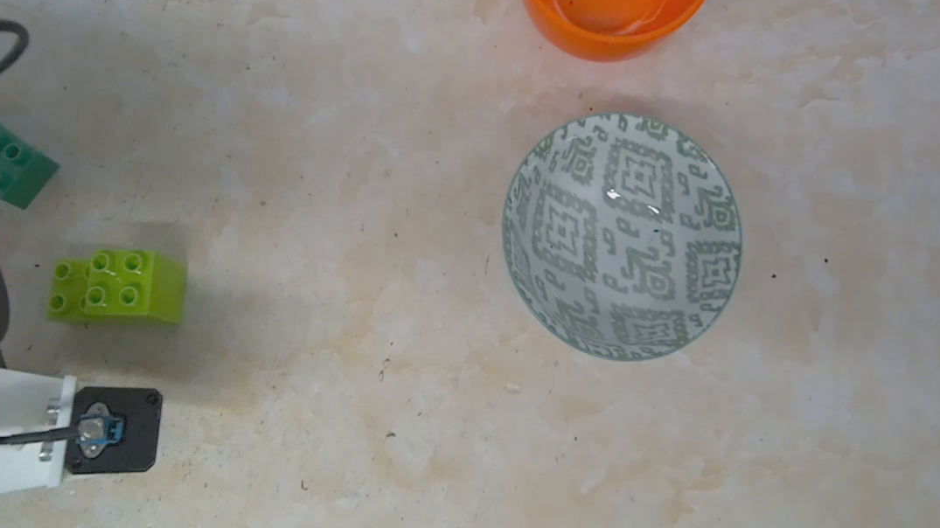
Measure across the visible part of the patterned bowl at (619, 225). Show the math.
Physical size: about 11.2 cm
Edge pixels: (503, 237), (741, 237)
Size in the image = 741 - 503 = 238 px
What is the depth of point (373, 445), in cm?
31.1
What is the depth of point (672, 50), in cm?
35.5
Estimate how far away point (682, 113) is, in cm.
34.7
